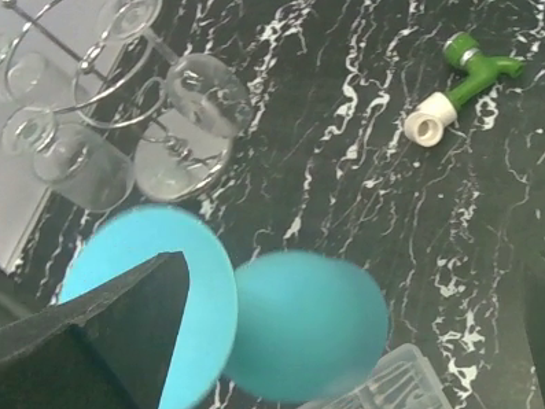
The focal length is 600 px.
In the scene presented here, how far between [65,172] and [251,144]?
0.24 m

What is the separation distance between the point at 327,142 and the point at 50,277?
398 millimetres

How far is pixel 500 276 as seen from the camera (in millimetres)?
559

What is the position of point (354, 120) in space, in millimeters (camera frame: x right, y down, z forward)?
(100, -101, 705)

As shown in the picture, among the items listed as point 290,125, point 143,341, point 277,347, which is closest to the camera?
point 143,341

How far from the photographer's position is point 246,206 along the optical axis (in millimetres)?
722

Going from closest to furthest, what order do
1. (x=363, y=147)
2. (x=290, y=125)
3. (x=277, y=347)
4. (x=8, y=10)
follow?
(x=277, y=347)
(x=363, y=147)
(x=290, y=125)
(x=8, y=10)

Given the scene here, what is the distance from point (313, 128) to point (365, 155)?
3.25 inches

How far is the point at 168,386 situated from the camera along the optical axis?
0.667ft

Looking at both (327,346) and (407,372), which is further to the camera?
(407,372)

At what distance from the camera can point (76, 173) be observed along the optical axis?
58.6 cm

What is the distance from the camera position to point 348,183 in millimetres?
674

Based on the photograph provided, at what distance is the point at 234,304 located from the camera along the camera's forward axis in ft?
0.66

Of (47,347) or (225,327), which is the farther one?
(225,327)

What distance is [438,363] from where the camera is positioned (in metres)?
0.55

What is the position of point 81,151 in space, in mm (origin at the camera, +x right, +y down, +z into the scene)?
(-174, -49, 580)

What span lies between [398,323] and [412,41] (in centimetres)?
34.8

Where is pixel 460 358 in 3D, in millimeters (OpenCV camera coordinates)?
(178, 146, 546)

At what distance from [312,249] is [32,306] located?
449 millimetres

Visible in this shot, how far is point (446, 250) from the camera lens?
0.59 m

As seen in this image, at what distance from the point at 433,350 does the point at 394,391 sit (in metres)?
0.06

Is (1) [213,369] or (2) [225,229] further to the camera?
(2) [225,229]

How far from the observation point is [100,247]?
0.752 feet
